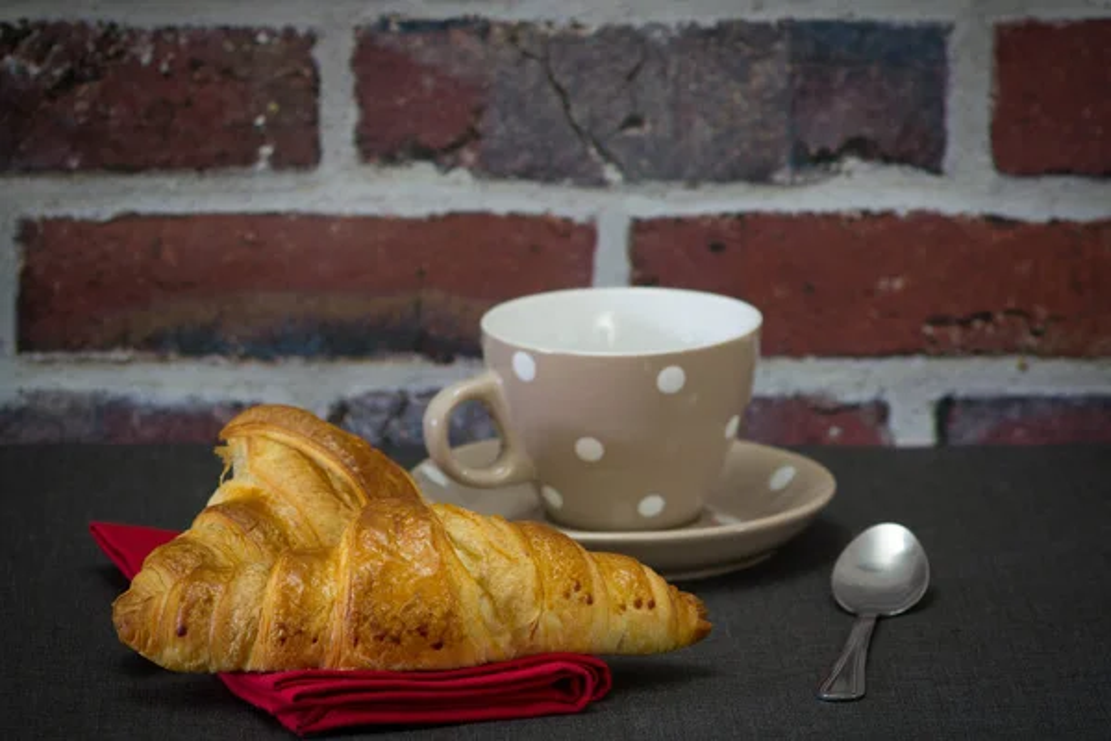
Operator: Looking at the picture, what's the actual width of the polka dot cup? Reply in plain English.
Robot: Looks like 10.9 centimeters.
Operator: Looking at the picture, what's the actual width of the metal spoon? Reply in plain English.
Robot: Looks like 2.5 centimeters.
Operator: Could you tell me how long the red brick located at x=286, y=280 is in the real world? Reply in plain English.
Robot: Roughly 23.3 centimeters.
